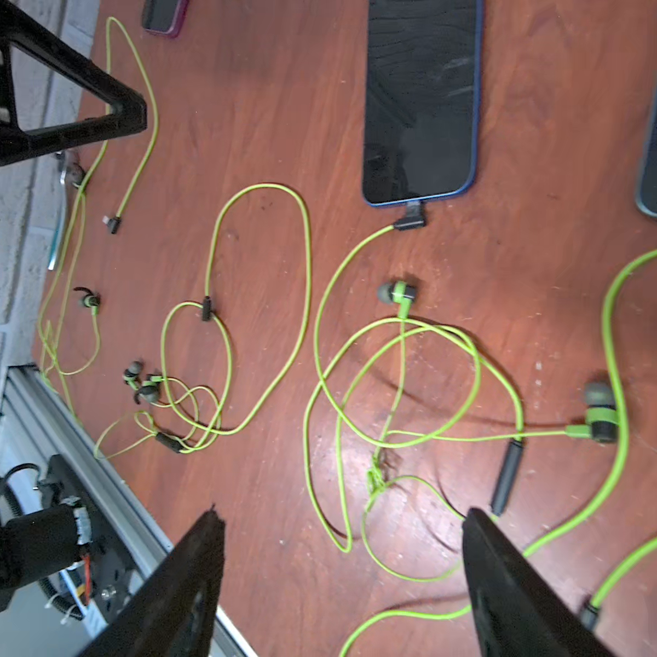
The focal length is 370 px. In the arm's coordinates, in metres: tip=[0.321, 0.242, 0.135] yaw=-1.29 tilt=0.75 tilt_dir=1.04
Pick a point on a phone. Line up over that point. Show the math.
Phone: at (422, 44)
Spot straight below the gripper: (469, 437)
Offset right in the picture ≈ -0.023 m
Offset up in the picture ≈ 0.209 m
Picture right, in the arm's axes = (cos(yaw), sin(yaw)) = (cos(-1.29), sin(-1.29)) = (0.277, -0.961)
Picture up, in the arm's axes = (-sin(yaw), cos(yaw)) = (0.961, 0.277)
Move = offset right × picture right + offset up × picture up = -0.023 × (0.277, -0.961) + 0.209 × (0.961, 0.277) = (0.194, 0.080) m
Goal = tip + move = (0.321, 0.242) + (0.194, 0.080) = (0.515, 0.322) m
Length of the move = √(0.194² + 0.080²) = 0.210 m
Lined up before the move (within 0.02 m)? 0.210 ≥ 0.02, so no
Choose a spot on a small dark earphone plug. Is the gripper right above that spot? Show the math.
Small dark earphone plug: at (393, 293)
Spot straight below the gripper: (469, 437)
Offset right in the picture ≈ -0.041 m
Offset up in the picture ≈ 0.073 m
Picture right, in the arm's axes = (cos(yaw), sin(yaw)) = (cos(-1.29), sin(-1.29)) = (0.277, -0.961)
Picture up, in the arm's axes = (-sin(yaw), cos(yaw)) = (0.961, 0.277)
Move = offset right × picture right + offset up × picture up = -0.041 × (0.277, -0.961) + 0.073 × (0.961, 0.277) = (0.059, 0.060) m
Goal = tip + move = (0.321, 0.242) + (0.059, 0.060) = (0.380, 0.302) m
Length of the move = √(0.059² + 0.060²) = 0.084 m
Lined up (within 0.02 m)? 0.084 ≥ 0.02, so no
